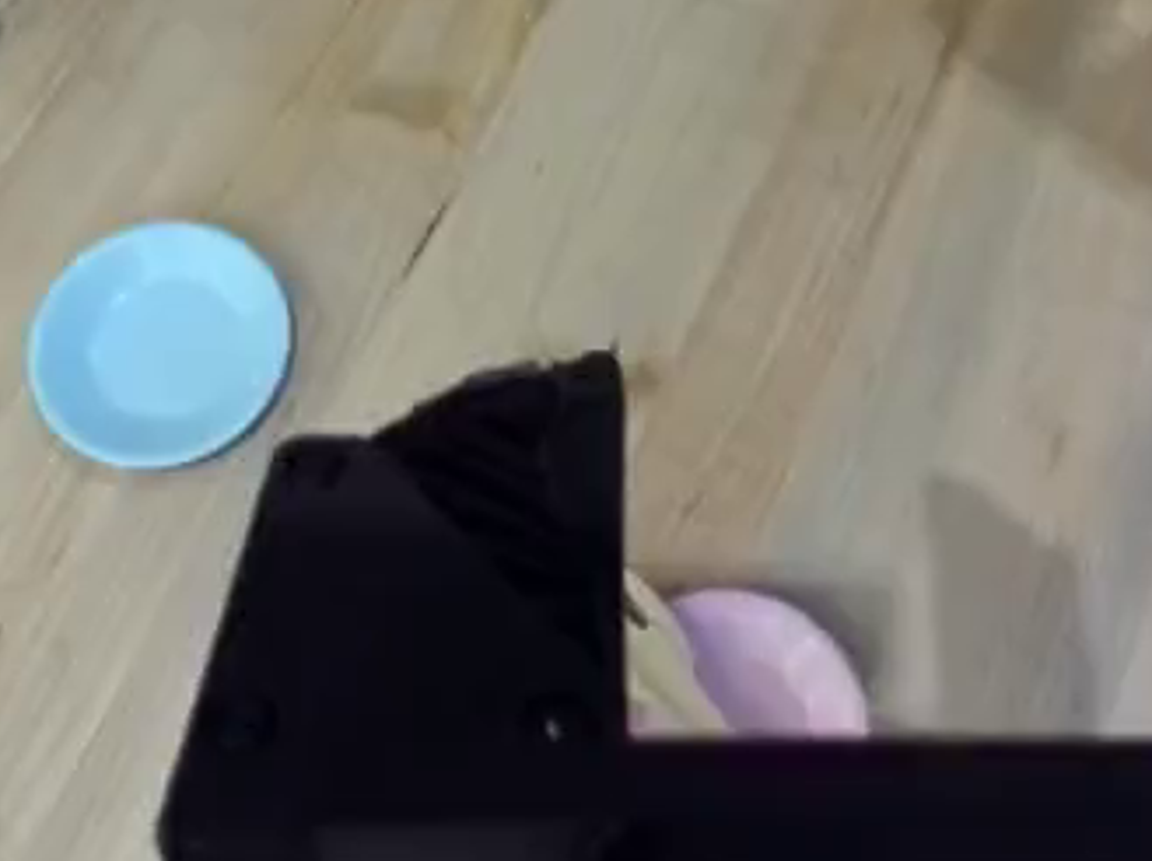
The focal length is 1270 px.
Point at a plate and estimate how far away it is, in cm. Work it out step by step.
Position in the image: (166, 327)
Endpoints: (29, 346), (288, 346)
Size in the image = 288 - 29 = 259 px
Physical size ~ 7.9 cm
Distance = focal length * physical size / size in the image = 1270 * 7.9 / 259 = 38.7 cm
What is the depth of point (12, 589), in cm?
37.7
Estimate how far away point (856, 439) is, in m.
0.40
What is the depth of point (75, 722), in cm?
36.5
